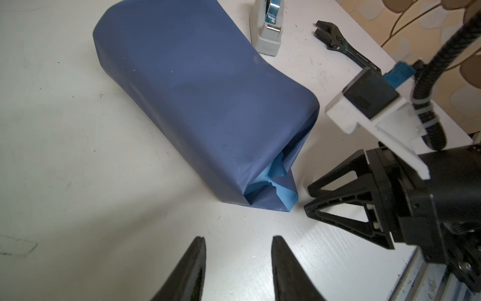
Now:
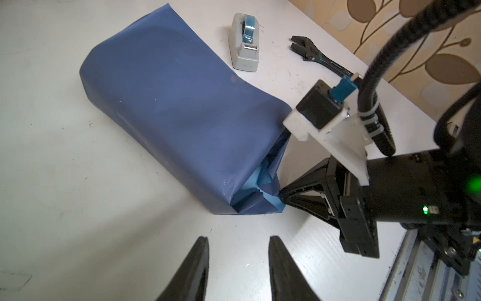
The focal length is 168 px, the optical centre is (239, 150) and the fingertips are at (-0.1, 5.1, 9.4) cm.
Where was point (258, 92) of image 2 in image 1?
[282, 77]
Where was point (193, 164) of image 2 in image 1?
[209, 148]
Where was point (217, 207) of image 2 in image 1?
[227, 196]
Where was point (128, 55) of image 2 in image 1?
[146, 20]
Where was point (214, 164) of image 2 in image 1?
[229, 150]
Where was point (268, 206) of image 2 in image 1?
[278, 202]
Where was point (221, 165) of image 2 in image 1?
[237, 152]
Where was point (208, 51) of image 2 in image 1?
[232, 26]
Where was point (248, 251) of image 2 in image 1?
[255, 243]
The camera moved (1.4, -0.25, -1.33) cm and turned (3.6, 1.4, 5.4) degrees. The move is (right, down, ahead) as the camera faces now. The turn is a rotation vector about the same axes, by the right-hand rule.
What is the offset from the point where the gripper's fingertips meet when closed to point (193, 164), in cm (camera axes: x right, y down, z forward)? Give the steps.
Match in image 1: (209, 148)
Lens distortion: small
With the camera's turn undone = (209, 148) rotated by (-3.6, -1.4, -5.4) degrees = (205, 162)
Parallax in x = 205 − 193 = 12 px
Pixels from centre = 205 − 239 = -34 px
Depth = (focal length × move right − pixels from centre × move ahead) ÷ parallax = (168 × 1.4 − (-34) × (-1.33)) ÷ 12 = (235.2 − 45.22) ÷ 12 = 189.98 ÷ 12 = 15.8 cm
Right of the camera = (x − centre x) × depth ÷ focal length = (193 − 239) × 15.8 ÷ 168 = -4.3 cm
Down from the camera = (y − centre y) × depth ÷ focal length = (164 − 150) × 15.8 ÷ 168 = 1.3 cm
Offset = (right, down, depth) − fingertips = (-4.3, 1.3, 15.8) − (-0.1, 5.1, 9.4) = (-4.2, -3.8, 6.4) cm
Between the fingers? no
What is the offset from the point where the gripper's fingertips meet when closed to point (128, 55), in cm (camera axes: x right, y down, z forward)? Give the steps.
Match in image 1: (146, 20)
Lens distortion: small, but non-square pixels can throw off triangulation
Depth by eye ≈ 18.6 cm
Right of the camera ≈ -12.4 cm
Down from the camera ≈ -9.9 cm
Offset = (right, down, depth) − fingertips = (-12.4, -9.9, 18.6) − (-0.1, 5.1, 9.4) = (-12.3, -15.0, 9.2) cm
Between the fingers? no
